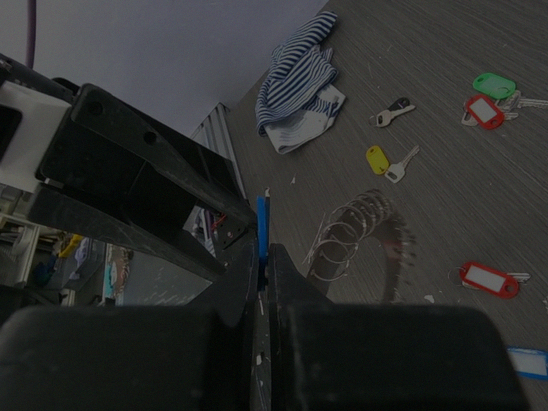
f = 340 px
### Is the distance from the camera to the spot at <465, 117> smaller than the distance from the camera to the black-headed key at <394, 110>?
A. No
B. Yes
B

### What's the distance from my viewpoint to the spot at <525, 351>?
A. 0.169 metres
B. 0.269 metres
B

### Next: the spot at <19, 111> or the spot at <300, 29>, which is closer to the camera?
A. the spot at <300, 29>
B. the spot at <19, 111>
B

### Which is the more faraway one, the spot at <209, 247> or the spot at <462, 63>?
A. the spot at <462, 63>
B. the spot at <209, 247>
B

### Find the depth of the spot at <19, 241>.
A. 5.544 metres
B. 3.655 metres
B

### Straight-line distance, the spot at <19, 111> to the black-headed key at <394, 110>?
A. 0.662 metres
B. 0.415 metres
B

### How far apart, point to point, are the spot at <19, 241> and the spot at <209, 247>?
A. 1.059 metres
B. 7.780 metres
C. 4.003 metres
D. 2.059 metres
C

